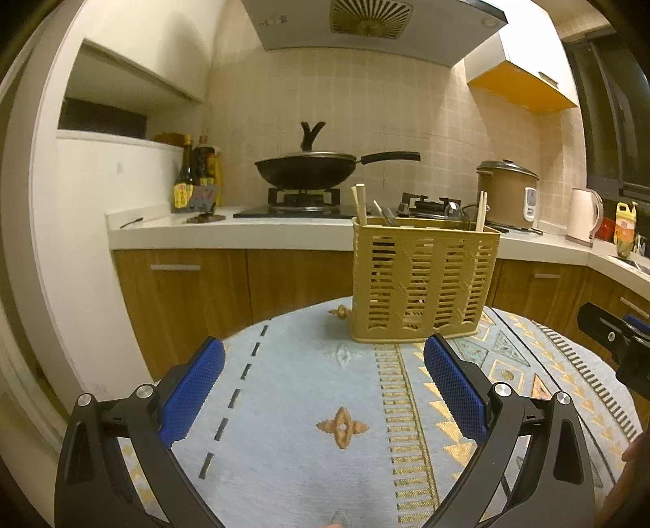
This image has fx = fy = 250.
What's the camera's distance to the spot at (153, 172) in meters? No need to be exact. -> 0.63 metres
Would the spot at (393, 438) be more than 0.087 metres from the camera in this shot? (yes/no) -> yes
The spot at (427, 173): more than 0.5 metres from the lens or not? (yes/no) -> yes
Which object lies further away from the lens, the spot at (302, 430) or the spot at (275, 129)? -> the spot at (275, 129)
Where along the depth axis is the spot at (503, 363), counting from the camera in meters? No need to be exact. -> 0.23 metres
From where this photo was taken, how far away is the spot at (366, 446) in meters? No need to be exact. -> 0.16 metres
